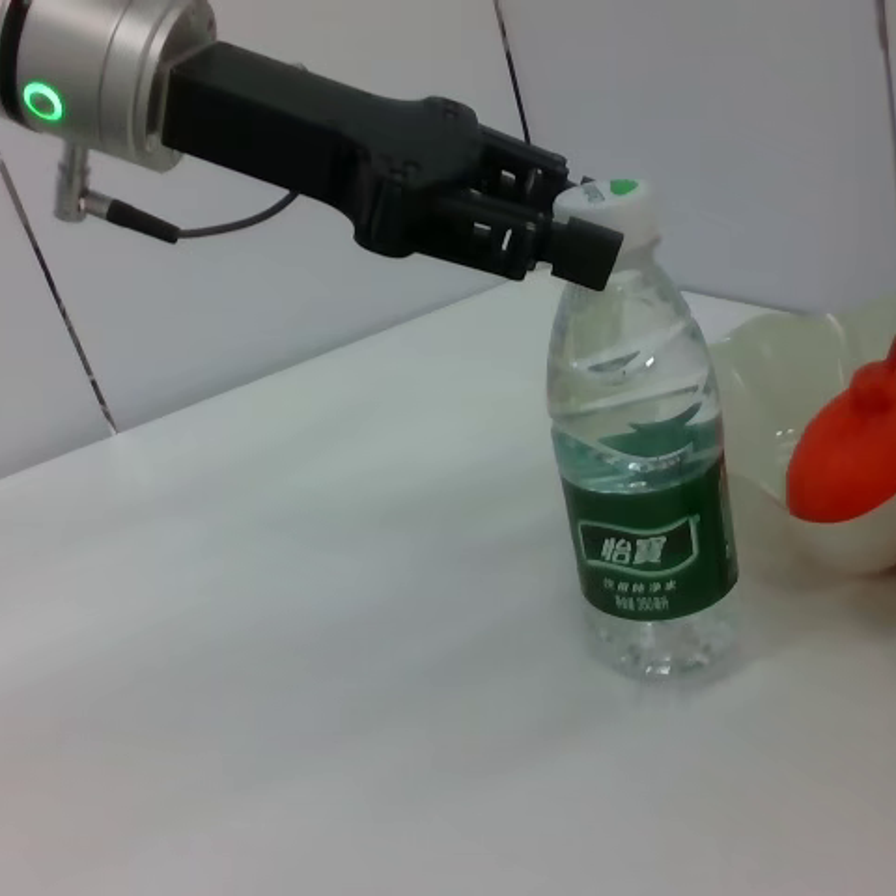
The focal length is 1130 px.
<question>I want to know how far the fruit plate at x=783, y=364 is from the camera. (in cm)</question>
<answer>57.6 centimeters.</answer>
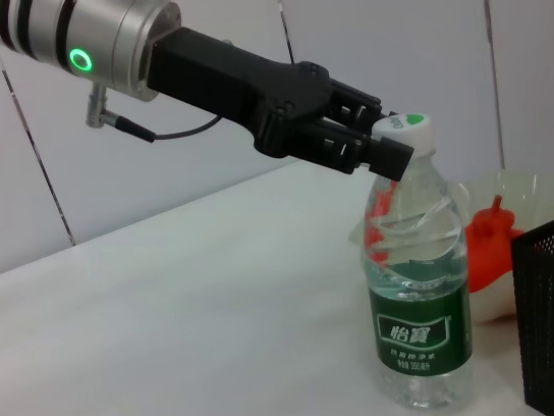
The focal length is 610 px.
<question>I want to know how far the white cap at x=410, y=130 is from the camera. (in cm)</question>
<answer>32.2 centimeters.</answer>
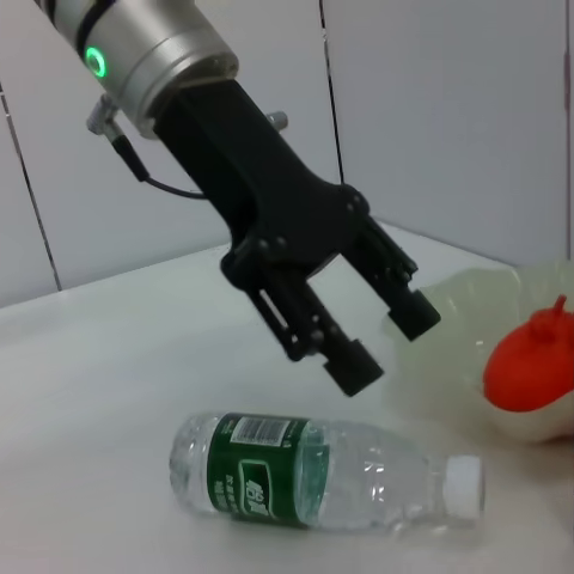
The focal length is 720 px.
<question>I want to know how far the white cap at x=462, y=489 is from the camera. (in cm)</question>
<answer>38.1 centimeters.</answer>
